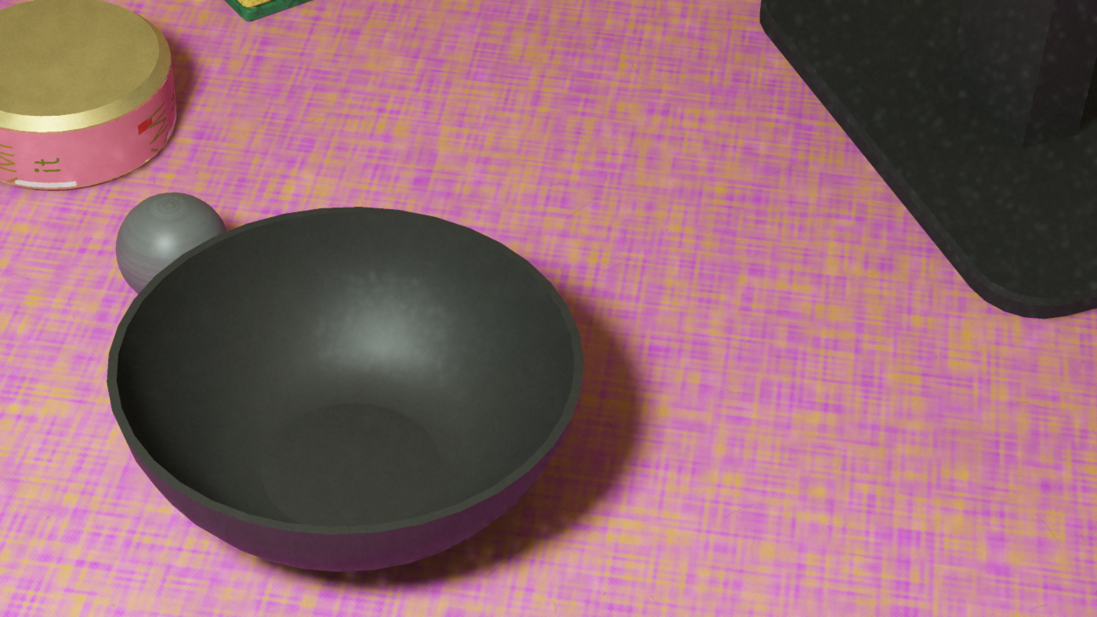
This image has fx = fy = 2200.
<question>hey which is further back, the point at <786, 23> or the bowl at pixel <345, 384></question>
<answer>The point at <786, 23></answer>
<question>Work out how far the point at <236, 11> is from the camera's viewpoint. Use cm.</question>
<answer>91.4 cm</answer>
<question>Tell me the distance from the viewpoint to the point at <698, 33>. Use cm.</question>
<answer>91.7 cm</answer>
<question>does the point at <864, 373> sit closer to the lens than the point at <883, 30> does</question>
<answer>Yes</answer>
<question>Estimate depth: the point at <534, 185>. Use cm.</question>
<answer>83.8 cm</answer>
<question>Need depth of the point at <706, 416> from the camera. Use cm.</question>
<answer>74.9 cm</answer>
